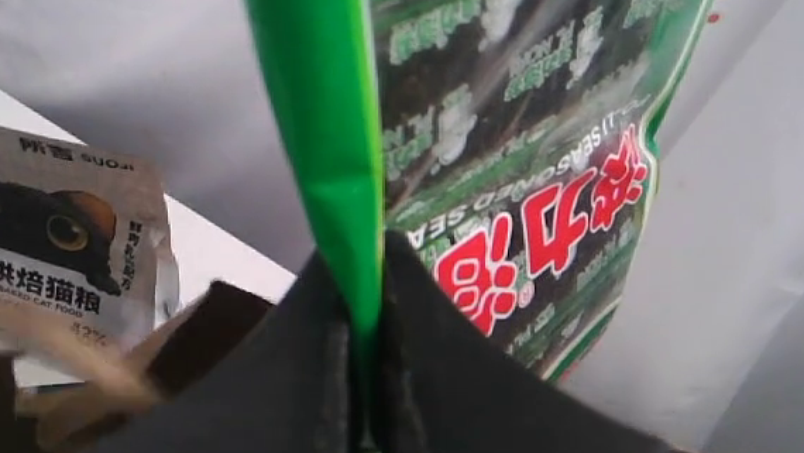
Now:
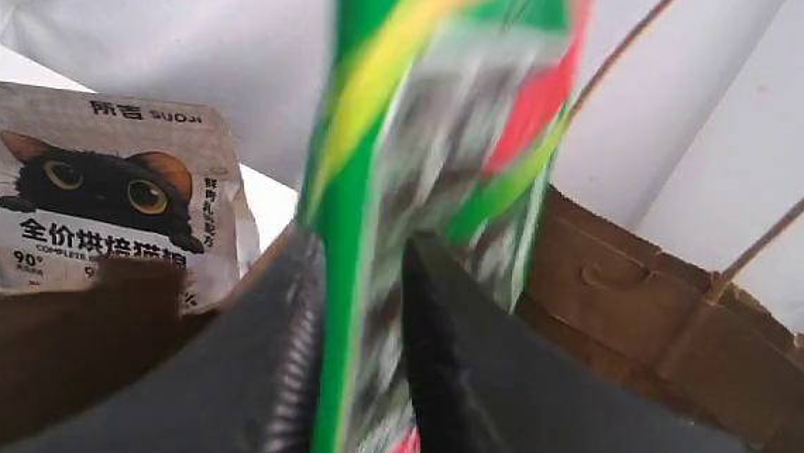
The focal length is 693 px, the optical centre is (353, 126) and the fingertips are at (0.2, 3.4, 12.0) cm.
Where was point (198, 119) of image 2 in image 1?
[130, 166]
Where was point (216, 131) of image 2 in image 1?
[147, 180]
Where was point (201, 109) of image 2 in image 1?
[133, 158]
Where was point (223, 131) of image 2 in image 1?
[154, 181]
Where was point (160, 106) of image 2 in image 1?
[91, 151]
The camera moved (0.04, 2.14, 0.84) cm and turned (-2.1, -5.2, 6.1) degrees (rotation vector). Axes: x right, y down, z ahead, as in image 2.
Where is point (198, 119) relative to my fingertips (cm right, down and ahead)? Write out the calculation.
In image 1: (130, 166)
Lens distortion: small
With the camera's turn undone = (130, 166) rotated by (2.1, 5.2, -6.1) degrees = (202, 159)
Parallax in y = 159 − 119 = 40 px
Pixels from centre = 159 − 126 = 33 px
Depth = (focal length × move down − pixels from centre × move ahead) ÷ parallax = (693 × 2.14 − 33 × 0.84) ÷ 40 = (1483.02 − 27.72) ÷ 40 = 1455.3 ÷ 40 = 36.4 cm
Right of the camera = (x − centre x) × depth ÷ focal length = (198 − 353) × 36.4 ÷ 693 = -8.1 cm
Down from the camera = (y − centre y) × depth ÷ focal length = (119 − 126) × 36.4 ÷ 693 = -0.4 cm
Offset = (right, down, depth) − fingertips = (-8.1, -0.4, 36.4) − (0.2, 3.4, 12.0) = (-8.3, -3.8, 24.4) cm
Between the fingers? no
